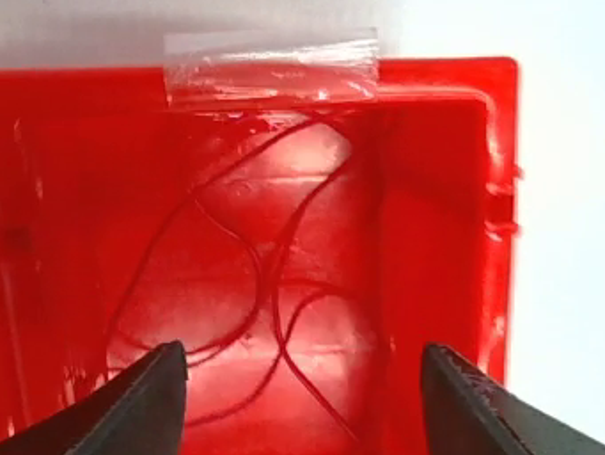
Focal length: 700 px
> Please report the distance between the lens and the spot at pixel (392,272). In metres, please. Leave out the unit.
0.234
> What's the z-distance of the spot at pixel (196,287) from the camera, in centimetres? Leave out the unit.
23.5
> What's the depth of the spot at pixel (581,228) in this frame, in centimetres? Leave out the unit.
26.0
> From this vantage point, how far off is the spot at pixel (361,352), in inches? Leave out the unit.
9.9
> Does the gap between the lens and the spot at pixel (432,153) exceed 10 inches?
no
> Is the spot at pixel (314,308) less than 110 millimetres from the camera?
no
